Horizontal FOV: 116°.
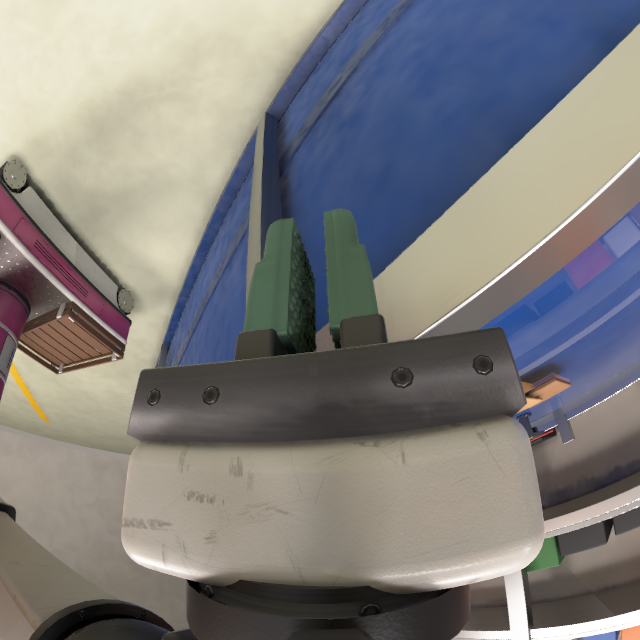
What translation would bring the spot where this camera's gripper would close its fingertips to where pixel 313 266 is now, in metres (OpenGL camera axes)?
(-0.007, 0.030, -0.218)

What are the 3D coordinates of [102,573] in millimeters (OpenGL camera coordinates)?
(-3368, -3926, -2907)

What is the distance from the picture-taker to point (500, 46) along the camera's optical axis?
0.535 feet

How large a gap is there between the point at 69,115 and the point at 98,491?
5.393 metres

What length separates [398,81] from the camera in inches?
11.16

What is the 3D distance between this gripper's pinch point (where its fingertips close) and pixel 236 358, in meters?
0.065

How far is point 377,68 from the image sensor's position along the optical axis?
33.4 cm

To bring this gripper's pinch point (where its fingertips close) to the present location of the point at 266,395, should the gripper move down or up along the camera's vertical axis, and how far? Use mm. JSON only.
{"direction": "down", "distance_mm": 45}

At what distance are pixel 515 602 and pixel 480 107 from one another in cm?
183.1

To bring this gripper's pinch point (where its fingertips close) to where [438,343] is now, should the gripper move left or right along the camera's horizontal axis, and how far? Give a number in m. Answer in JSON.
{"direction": "right", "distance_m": 0.026}

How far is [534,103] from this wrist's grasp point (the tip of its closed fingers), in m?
0.184

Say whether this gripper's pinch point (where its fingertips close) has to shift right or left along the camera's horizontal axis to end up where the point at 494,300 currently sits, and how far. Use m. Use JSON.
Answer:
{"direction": "right", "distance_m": 0.078}

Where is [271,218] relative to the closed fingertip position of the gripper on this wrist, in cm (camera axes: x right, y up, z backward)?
(-6.7, 11.3, -29.5)

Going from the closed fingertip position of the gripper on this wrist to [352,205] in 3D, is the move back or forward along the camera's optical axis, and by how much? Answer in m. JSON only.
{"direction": "forward", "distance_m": 0.178}

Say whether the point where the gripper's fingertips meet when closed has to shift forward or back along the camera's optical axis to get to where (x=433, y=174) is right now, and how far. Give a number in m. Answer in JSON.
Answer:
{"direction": "forward", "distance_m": 0.087}

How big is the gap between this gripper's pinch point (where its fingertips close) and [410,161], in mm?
176

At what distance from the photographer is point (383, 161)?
276mm

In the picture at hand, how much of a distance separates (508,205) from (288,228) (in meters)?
0.093

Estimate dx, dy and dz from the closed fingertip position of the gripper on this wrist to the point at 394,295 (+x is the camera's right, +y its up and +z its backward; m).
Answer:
(0.040, -0.016, -0.034)

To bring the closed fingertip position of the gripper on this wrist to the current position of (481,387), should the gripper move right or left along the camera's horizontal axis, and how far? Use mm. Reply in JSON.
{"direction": "right", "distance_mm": 33}
